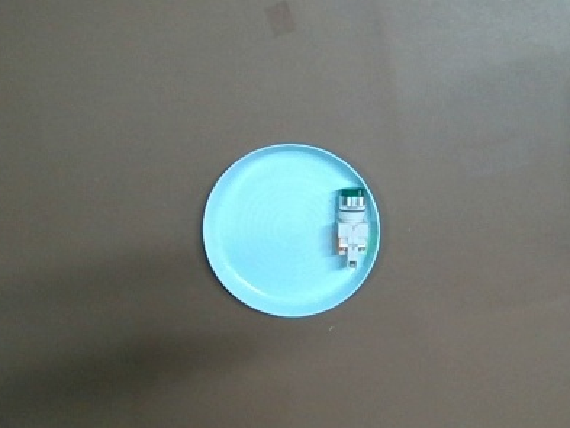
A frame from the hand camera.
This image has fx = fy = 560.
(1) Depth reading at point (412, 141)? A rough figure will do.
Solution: 58 cm.
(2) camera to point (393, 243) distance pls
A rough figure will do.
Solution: 60 cm.
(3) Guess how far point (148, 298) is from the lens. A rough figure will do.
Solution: 63 cm.
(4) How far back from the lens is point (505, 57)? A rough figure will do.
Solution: 56 cm.
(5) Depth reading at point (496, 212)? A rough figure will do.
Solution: 59 cm.
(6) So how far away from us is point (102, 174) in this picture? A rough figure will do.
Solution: 61 cm.
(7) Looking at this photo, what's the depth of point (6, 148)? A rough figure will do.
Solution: 61 cm.
